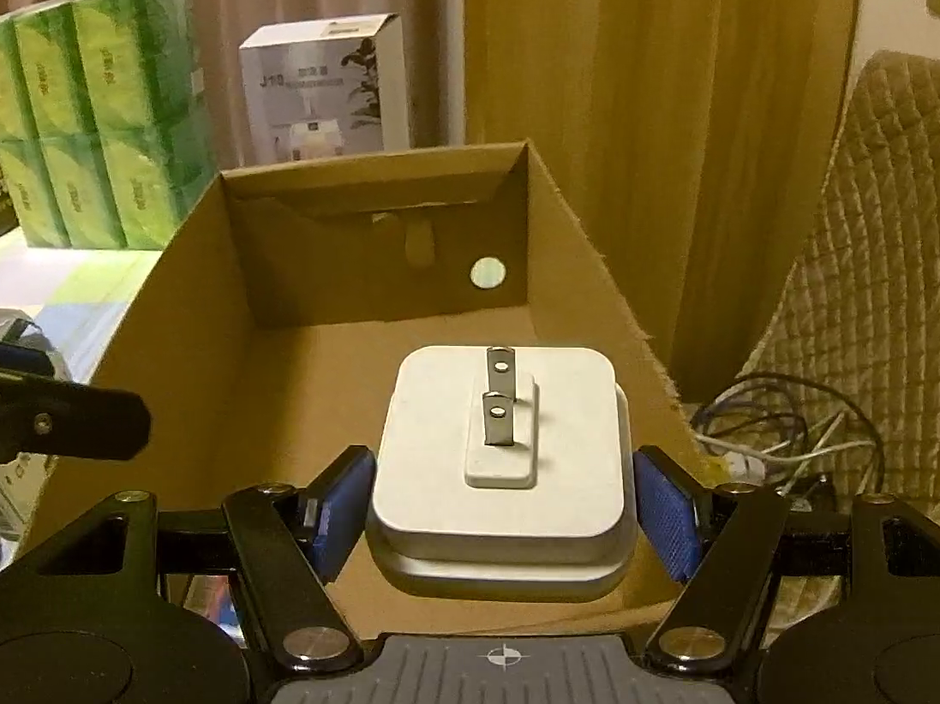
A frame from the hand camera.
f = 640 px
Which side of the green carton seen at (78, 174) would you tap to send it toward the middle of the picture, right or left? Left.
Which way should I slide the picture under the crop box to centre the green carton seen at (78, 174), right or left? Right.
